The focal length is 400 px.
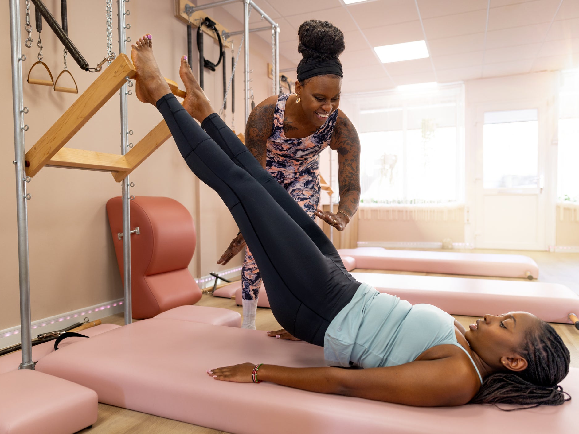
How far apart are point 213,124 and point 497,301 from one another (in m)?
2.00

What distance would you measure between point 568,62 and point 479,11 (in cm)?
231

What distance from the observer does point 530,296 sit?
2.39 metres

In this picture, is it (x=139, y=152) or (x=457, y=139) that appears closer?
(x=139, y=152)

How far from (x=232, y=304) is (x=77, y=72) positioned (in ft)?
5.79

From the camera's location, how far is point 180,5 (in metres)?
3.11

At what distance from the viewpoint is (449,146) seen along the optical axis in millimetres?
6144

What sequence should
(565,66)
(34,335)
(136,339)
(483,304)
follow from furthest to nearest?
(565,66), (483,304), (34,335), (136,339)

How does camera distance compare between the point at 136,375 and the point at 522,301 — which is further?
the point at 522,301

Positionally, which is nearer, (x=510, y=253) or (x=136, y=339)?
(x=136, y=339)

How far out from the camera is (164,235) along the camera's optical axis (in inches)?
95.7

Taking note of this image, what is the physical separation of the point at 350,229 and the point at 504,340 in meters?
5.16

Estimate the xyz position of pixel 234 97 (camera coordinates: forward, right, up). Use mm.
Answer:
(3906, -537, 1162)

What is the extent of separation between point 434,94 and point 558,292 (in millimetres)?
4524

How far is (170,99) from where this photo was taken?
4.38 ft

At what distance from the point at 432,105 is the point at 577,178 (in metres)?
2.25

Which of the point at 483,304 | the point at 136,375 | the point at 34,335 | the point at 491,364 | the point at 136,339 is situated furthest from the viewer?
the point at 483,304

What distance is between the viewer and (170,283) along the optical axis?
256 centimetres

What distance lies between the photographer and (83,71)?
2355 millimetres

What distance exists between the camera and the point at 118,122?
2.64 meters

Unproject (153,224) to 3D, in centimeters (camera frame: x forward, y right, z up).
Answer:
(240, -81, -4)

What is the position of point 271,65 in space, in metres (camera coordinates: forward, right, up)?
(4.81, -0.22, 1.82)

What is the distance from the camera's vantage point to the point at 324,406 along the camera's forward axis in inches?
39.9
